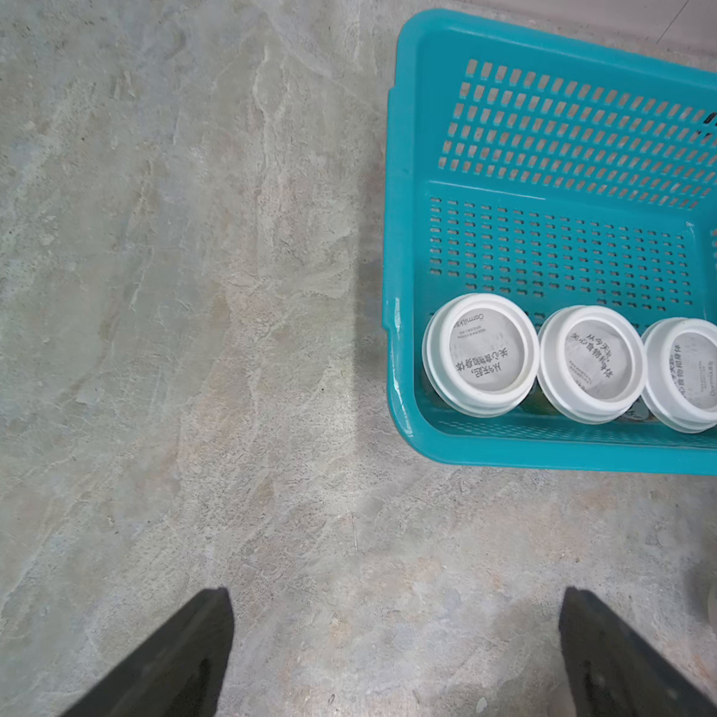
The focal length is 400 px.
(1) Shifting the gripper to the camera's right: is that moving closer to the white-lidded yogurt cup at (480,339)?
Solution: Yes
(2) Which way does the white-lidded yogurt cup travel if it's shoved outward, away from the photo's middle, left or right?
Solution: Right
